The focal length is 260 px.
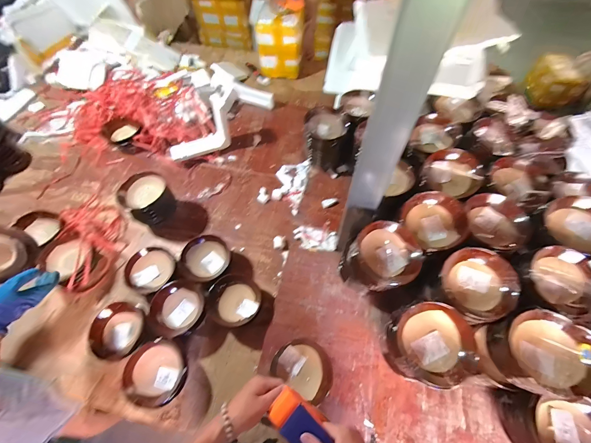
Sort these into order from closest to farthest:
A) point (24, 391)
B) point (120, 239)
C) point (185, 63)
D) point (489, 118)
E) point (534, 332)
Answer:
point (534, 332) < point (24, 391) < point (489, 118) < point (120, 239) < point (185, 63)

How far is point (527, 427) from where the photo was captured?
1.888 feet

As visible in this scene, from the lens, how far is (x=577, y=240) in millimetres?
634

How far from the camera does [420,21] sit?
0.34 metres

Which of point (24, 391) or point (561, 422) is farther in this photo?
point (24, 391)

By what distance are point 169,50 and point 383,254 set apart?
1879 millimetres

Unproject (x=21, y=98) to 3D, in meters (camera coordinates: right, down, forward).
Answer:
(-1.436, -0.644, 1.389)

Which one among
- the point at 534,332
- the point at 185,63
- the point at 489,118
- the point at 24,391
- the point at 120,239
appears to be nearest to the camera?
the point at 534,332

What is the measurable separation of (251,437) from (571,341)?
2.599 ft

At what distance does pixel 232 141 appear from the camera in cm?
125.3

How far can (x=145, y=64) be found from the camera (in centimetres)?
152.5

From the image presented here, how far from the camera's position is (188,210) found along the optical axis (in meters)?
1.03

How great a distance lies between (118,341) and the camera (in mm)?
811

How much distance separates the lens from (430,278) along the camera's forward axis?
727 mm

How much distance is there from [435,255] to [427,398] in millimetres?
400

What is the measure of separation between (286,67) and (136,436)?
82.82 inches

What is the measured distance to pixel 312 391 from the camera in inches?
26.90

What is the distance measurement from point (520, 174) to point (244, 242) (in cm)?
91.2

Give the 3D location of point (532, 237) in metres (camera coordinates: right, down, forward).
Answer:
(0.631, 0.045, 0.683)

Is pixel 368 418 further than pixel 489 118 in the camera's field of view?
No

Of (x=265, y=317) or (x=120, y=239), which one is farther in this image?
(x=120, y=239)

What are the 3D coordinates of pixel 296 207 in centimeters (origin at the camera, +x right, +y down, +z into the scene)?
(0.5, -5.6, 104.3)

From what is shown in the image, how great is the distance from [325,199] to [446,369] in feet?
2.20
